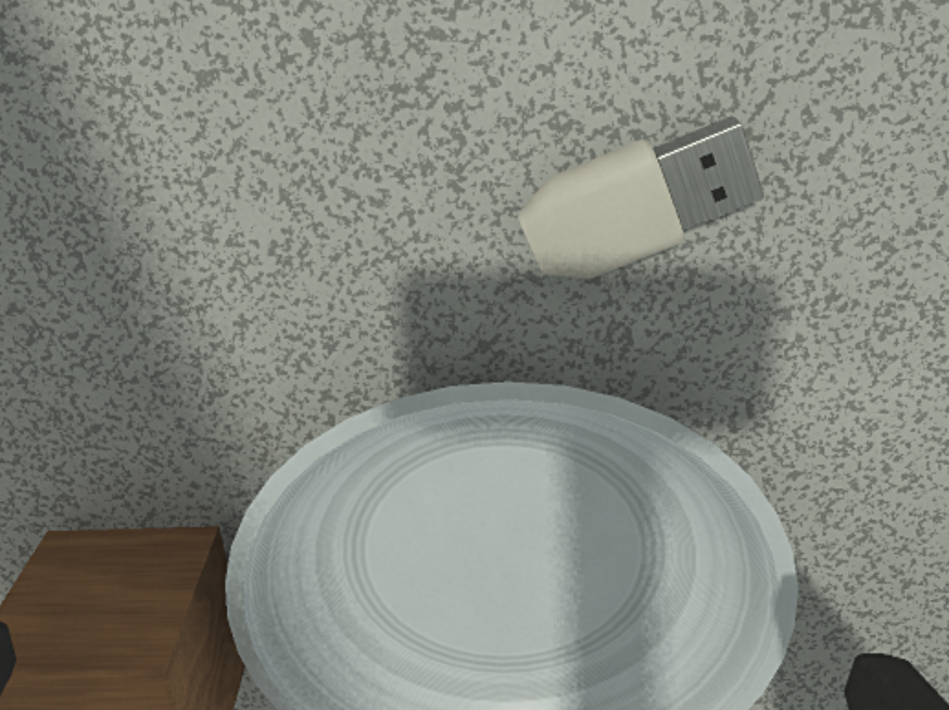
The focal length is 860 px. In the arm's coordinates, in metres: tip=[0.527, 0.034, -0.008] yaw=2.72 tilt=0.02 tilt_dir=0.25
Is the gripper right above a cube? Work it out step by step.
Cube: pixel (119, 641)
Spot straight below the gripper: (437, 429)
Error right in the picture: about -0.050 m
Error up in the picture: about -0.029 m
Picture right, in the arm's axes = (cos(yaw), sin(yaw)) = (cos(2.72), sin(2.72)) = (-0.912, 0.409)
Picture up, in the arm's axes = (-sin(yaw), cos(yaw)) = (-0.409, -0.912)
Move = error right * picture right + error up * picture up = -0.050 * (-0.912, 0.409) + (-0.029) * (-0.409, -0.912) = (0.057, 0.006) m
New position = tip + move = (0.527, 0.034) + (0.057, 0.006) = (0.584, 0.040) m
Length of the move = sqrt(0.057^2 + 0.006^2) = 0.057 m
Lined up (within 0.02 m)? 0.057 >= 0.02, so no
